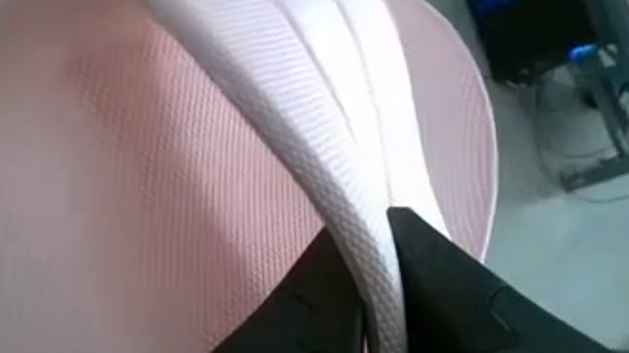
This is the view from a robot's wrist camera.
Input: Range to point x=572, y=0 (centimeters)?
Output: ~253.7 cm.
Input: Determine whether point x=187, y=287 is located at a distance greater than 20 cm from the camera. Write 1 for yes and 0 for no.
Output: 0
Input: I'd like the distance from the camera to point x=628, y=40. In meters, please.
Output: ~2.593 m.
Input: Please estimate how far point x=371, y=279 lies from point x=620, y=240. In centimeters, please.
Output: ~340.4 cm.
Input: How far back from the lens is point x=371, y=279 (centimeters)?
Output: ~7.8 cm.
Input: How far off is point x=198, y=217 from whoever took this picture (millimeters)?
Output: ~143 mm.
